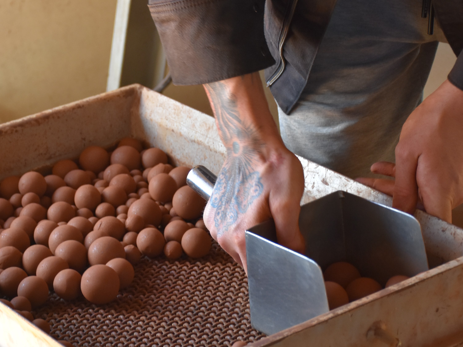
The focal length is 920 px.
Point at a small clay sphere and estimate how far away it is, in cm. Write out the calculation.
Pixel: (361, 288)
Edge pixels: (347, 292), (378, 283)
Size in pixels = √((378 - 347)² + (292 - 283)²) = 32 px
True size ≈ 3.4 cm
Depth = focal length · true size / size in pixels = 920 · 3.4 / 32 = 97.8 cm
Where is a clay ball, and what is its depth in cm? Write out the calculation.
Pixel: (100, 284)
Edge pixels: (96, 303), (103, 264)
Size in pixels = √((103 - 96)² + (303 - 264)²) = 40 px
True size ≈ 4.3 cm
Depth = focal length · true size / size in pixels = 920 · 4.3 / 40 = 98.9 cm
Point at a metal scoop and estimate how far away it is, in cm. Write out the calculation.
Pixel: (325, 246)
Edge pixels: (249, 266), (422, 236)
Size in pixels = √((422 - 249)² + (266 - 236)²) = 176 px
True size ≈ 17.8 cm
Depth = focal length · true size / size in pixels = 920 · 17.8 / 176 = 93.0 cm
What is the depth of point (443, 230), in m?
0.944
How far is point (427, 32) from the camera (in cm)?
111.2
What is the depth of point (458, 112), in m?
0.939
